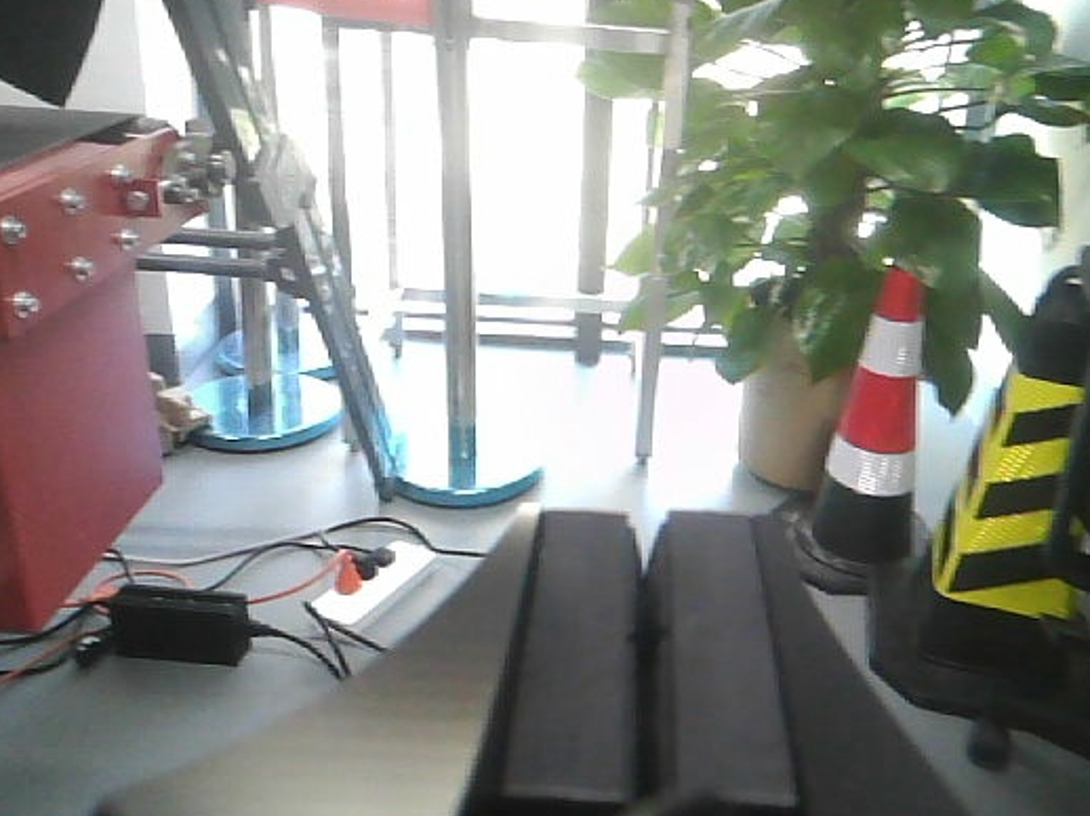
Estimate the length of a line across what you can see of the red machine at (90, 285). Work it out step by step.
True size ≈ 41.6 cm
Edge pixels: (90, 114), (90, 568)
Size in pixels = 568 − 114 = 454 px
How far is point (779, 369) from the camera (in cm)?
184.0
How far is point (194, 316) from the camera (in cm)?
223.3
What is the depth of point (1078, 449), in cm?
101.4
